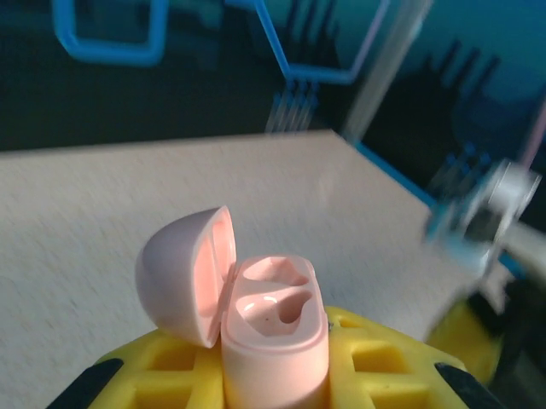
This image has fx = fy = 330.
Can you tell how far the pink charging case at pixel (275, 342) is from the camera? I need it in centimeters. about 6.0 cm
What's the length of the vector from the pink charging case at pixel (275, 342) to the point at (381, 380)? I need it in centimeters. about 2.1 cm
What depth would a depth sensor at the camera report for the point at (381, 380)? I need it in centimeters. about 6.0 cm
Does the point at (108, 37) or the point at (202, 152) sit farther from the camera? the point at (202, 152)
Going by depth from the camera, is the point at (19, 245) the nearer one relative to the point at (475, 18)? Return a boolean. true
